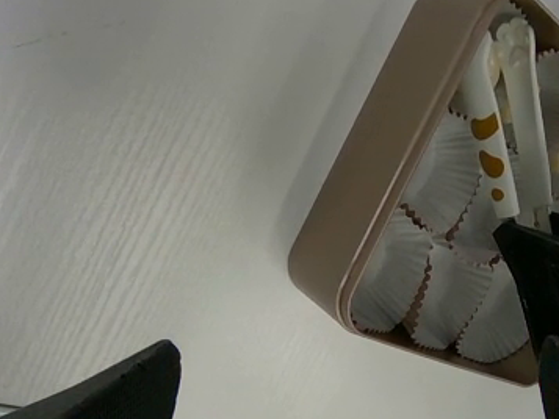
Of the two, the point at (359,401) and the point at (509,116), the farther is the point at (359,401).
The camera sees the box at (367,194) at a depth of 30 cm.
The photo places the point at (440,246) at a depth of 34 cm.
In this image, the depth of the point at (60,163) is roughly 27 cm.
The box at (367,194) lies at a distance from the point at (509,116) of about 9 cm.
